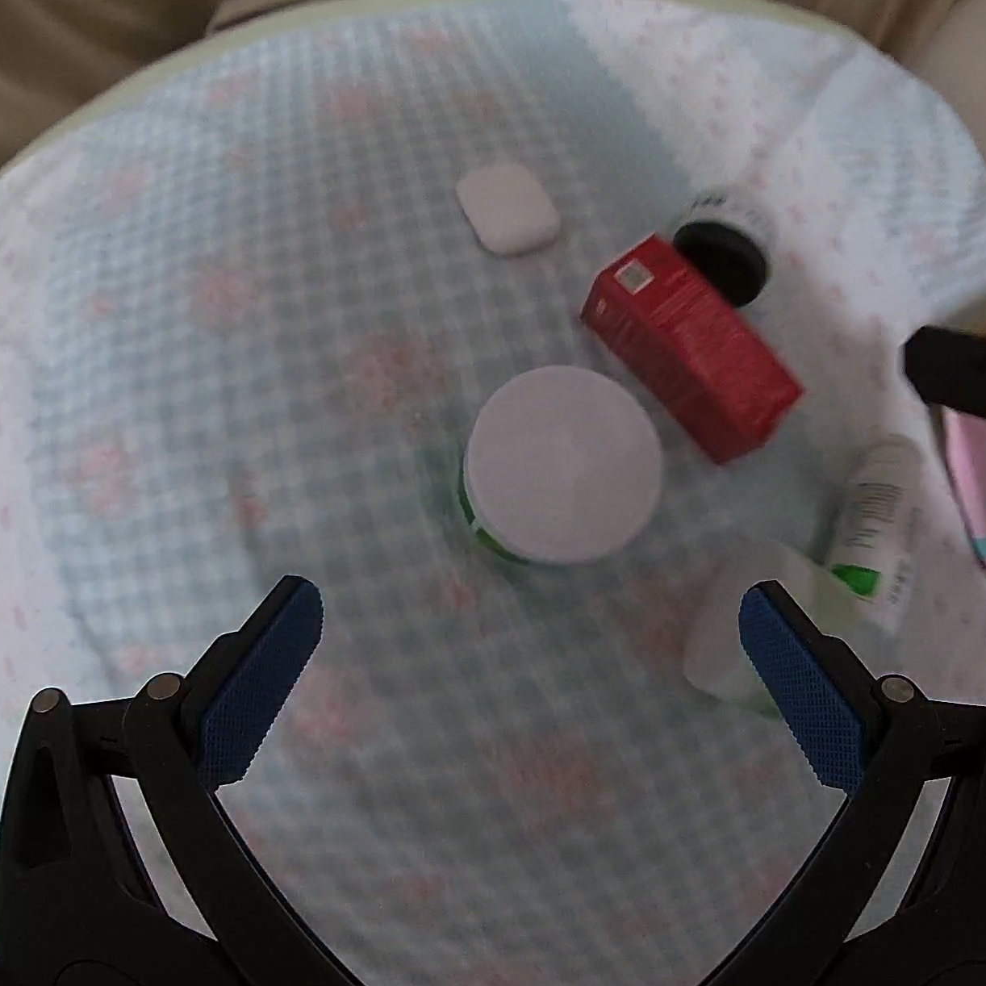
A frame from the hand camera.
Operator: Moving the white bottle @ (878, 525) only sideways to close the gap with the black-lidded jar @ (721, 257), does it go left or right?
Options: left | right
Robot: left
Operator: Because of the black-lidded jar @ (721, 257), which side of the frame is the risky lane, left or right?
Options: left | right
Robot: right
Operator: Suppose someone mistakenly exchanged the positions of the white-lidded jar @ (562, 477) and the white bottle @ (878, 525). Would the white bottle @ (878, 525) end up on the left or right of the white-lidded jar @ (562, 477) from this camera's view?
Options: left | right
Robot: left
Operator: If paper is unrolled rightward across the image from beyond both, which of the white-lidded jar @ (562, 477) or the pale green jar @ (722, 631) vanishes under it first?
Options: the white-lidded jar | the pale green jar
Robot: the white-lidded jar
Operator: If this photo were flipped left to right, which half would the pale green jar @ (722, 631) appear in, left or right?
Options: left | right
Robot: left
Operator: Hit the red box @ (695, 350) sideways toward the nearest side edge of the frame. Which way is that, right or left?
Options: left | right
Robot: right
